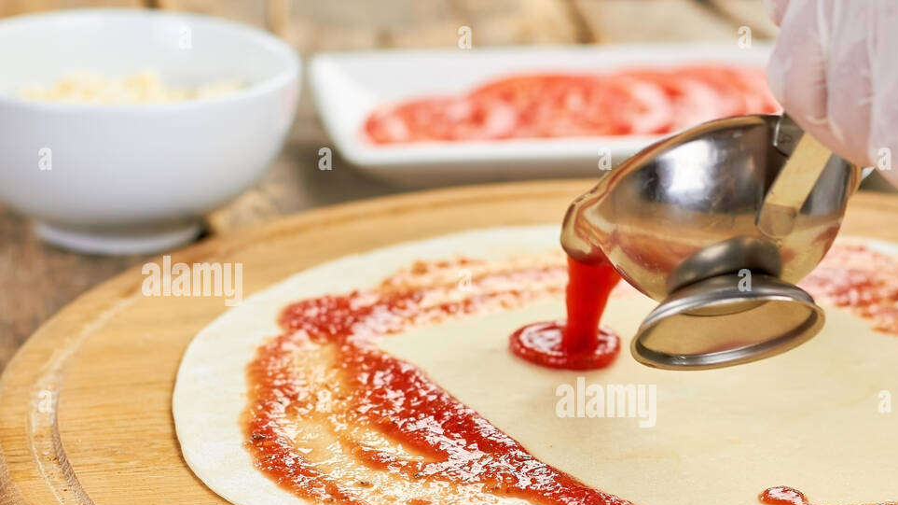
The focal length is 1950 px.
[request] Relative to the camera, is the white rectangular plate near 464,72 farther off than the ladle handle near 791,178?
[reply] yes
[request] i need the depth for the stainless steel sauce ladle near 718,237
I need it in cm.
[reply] 61.1 cm
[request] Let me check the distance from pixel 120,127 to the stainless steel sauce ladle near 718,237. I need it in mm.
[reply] 265 mm
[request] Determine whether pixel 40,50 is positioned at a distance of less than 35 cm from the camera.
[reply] no
